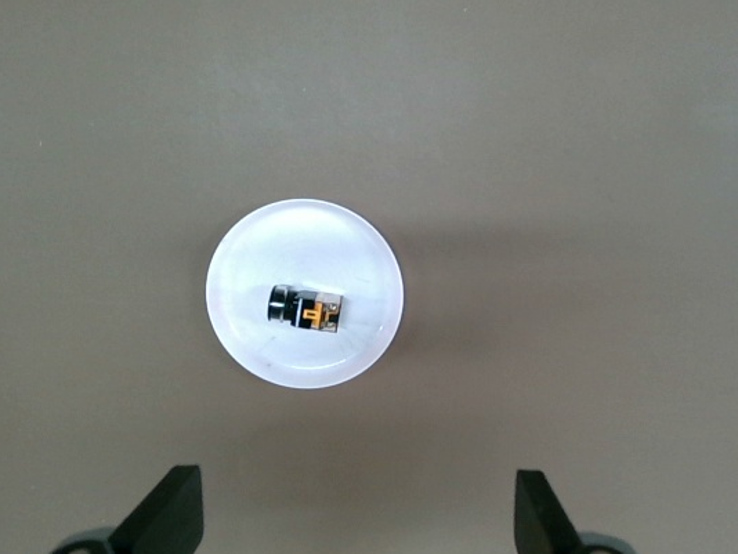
fingers to the small white plate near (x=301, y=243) how far
Reply in plain English.

The small white plate lies roughly 37.0 cm from the fingertips.

